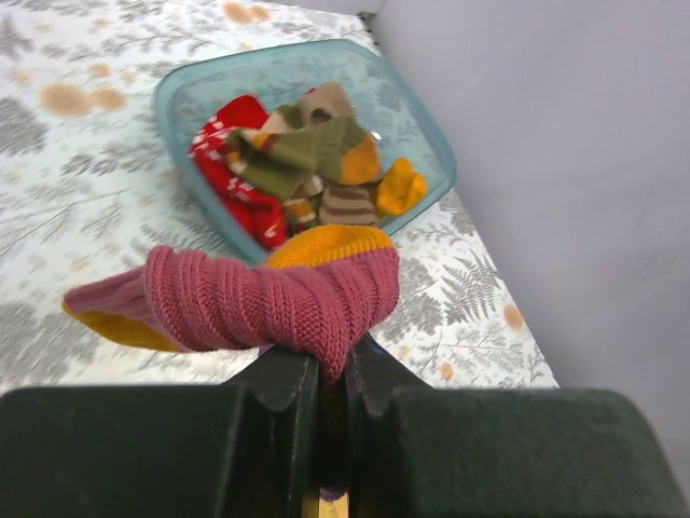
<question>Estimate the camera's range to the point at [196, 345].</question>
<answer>4.3 inches.</answer>
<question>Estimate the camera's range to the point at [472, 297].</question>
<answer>23.7 inches.</answer>
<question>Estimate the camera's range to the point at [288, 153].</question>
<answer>15.4 inches.</answer>
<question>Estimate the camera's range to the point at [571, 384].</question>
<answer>25.5 inches.</answer>
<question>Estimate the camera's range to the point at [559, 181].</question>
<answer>23.4 inches.</answer>
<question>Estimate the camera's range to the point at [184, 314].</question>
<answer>4.0 inches.</answer>
